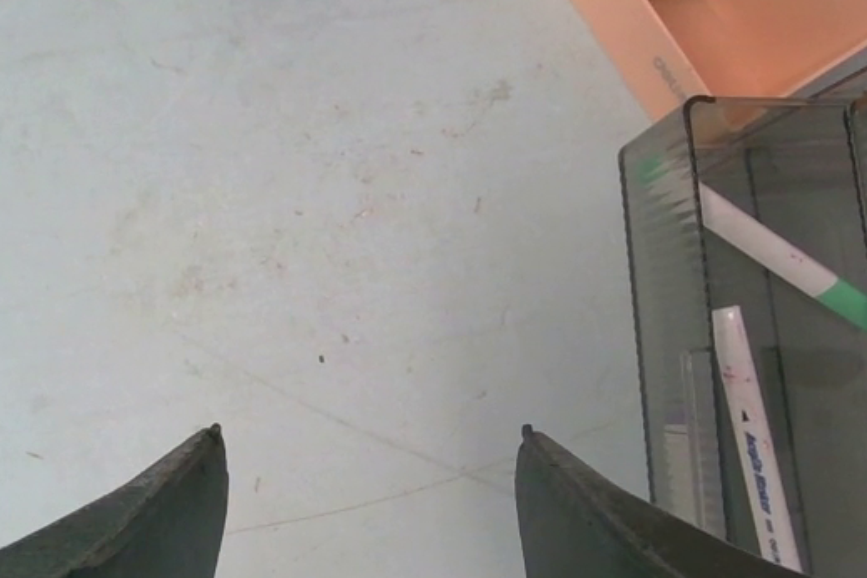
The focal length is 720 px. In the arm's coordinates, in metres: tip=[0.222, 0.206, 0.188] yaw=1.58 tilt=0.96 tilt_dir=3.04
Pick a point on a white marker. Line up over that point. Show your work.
White marker: pixel (759, 458)
Spot straight below the gripper: (312, 424)
Gap right in the image ≈ 0.171 m
Gap up in the image ≈ -0.013 m
Image right, in the arm's axes = (cos(yaw), sin(yaw)) = (cos(1.58), sin(1.58)) = (-0.009, 1.000)
Image up, in the arm's axes = (-sin(yaw), cos(yaw)) = (-1.000, -0.009)
Move = gap right × image right + gap up × image up = 0.171 × (-0.009, 1.000) + (-0.013) × (-1.000, -0.009) = (0.011, 0.171) m
Goal = tip + move = (0.222, 0.206) + (0.011, 0.171) = (0.233, 0.377) m
Distance to move = √(0.011² + 0.171²) = 0.171 m
Already lined up (within 0.02 m)? 0.171 ≥ 0.02, so no
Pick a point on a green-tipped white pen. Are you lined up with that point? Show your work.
Green-tipped white pen: pixel (729, 221)
Spot straight below the gripper: (312, 424)
Gap right in the image ≈ 0.160 m
Gap up in the image ≈ 0.081 m
Image right, in the arm's axes = (cos(yaw), sin(yaw)) = (cos(1.58), sin(1.58)) = (-0.009, 1.000)
Image up, in the arm's axes = (-sin(yaw), cos(yaw)) = (-1.000, -0.009)
Move = gap right × image right + gap up × image up = 0.160 × (-0.009, 1.000) + 0.081 × (-1.000, -0.009) = (-0.082, 0.159) m
Goal = tip + move = (0.222, 0.206) + (-0.082, 0.159) = (0.140, 0.365) m
Distance to move = √((-0.082)² + 0.159²) = 0.179 m
Lined up (within 0.02 m)? 0.179 ≥ 0.02, so no
